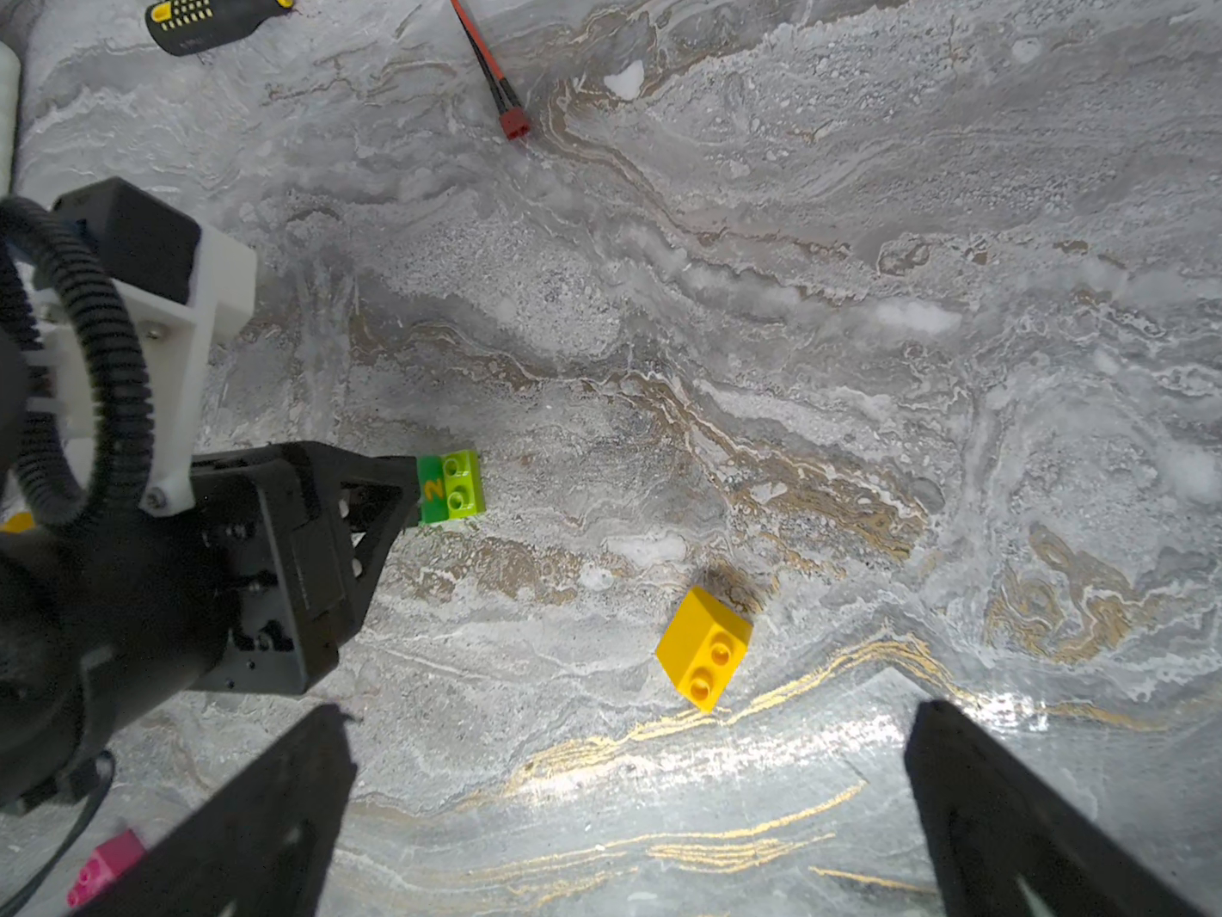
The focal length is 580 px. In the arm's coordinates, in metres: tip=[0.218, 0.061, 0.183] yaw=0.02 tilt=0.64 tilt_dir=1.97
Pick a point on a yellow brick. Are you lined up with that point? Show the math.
Yellow brick: pixel (703, 646)
Where the gripper would land if it went straight down: (744, 578)
Error right in the image ≈ -0.014 m
Error up in the image ≈ -0.022 m
Image right, in the arm's axes = (cos(yaw), sin(yaw)) = (cos(0.02), sin(0.02)) = (1.000, 0.020)
Image up, in the arm's axes = (-sin(yaw), cos(yaw)) = (-0.020, 1.000)
Move = error right × image right + error up × image up = -0.014 × (1.000, 0.020) + (-0.022) × (-0.020, 1.000) = (-0.014, -0.022) m
Target = tip + move = (0.218, 0.061) + (-0.014, -0.022) = (0.204, 0.039) m
Length of the move = √((-0.014)² + (-0.022)²) = 0.026 m
Lined up (within 0.02 m)? 0.026 ≥ 0.02, so no
